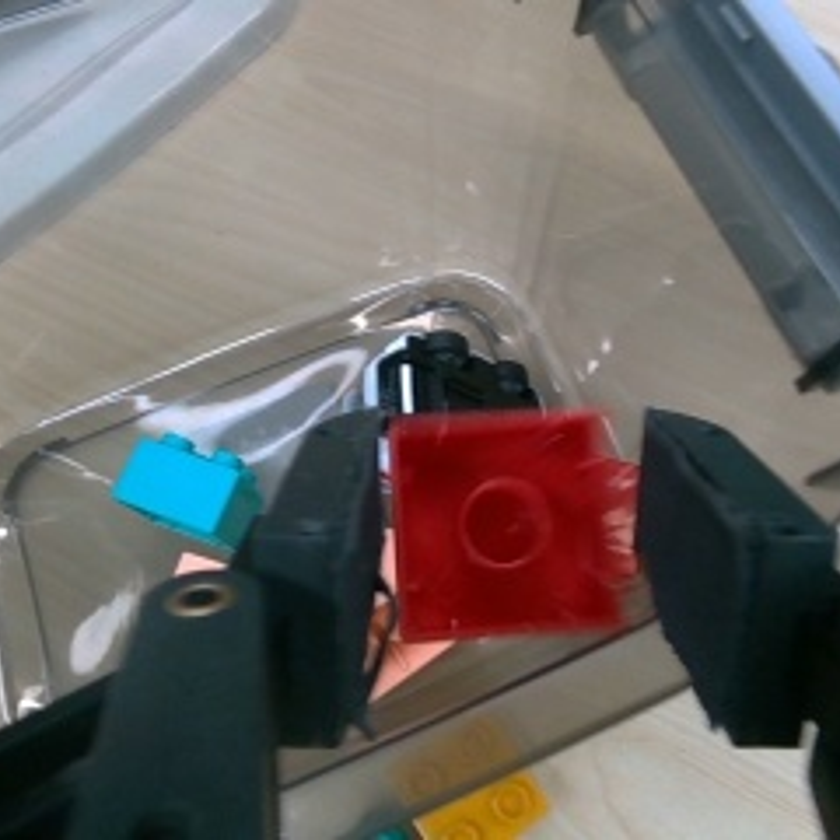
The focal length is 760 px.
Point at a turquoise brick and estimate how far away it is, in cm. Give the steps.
Position in the image: (183, 488)
Edge pixels: (171, 527), (211, 453)
Apparent size = √((211 - 171)² + (527 - 453)²) = 84 px
True size ≈ 2.3 cm
Depth = focal length × true size / apparent size = 760 × 2.3 / 84 = 20.8 cm
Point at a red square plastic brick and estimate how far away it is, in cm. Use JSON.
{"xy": [502, 526], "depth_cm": 9.6}
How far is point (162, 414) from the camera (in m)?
0.256
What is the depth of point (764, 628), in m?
0.072
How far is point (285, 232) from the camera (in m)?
0.282
